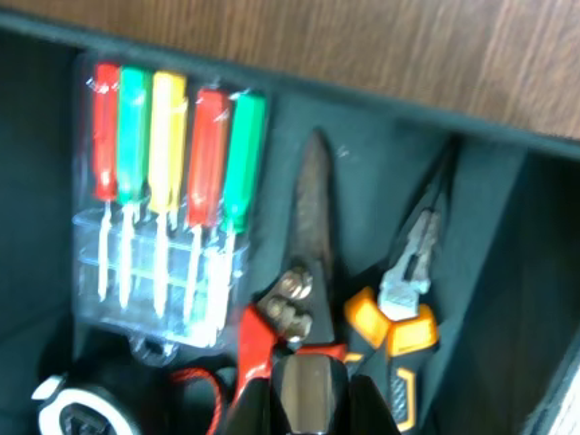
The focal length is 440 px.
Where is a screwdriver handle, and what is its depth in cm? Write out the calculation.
Location: (105, 79)
Edges: (105, 63), (105, 200)
Span in pixels = 200 - 63 = 137 px
Actual span ≈ 5.3 cm
Depth = focal length * actual span / span in pixels = 440 * 5.3 / 137 = 17.0 cm
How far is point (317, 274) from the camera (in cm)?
16.8
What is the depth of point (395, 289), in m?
0.162
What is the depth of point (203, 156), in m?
0.166
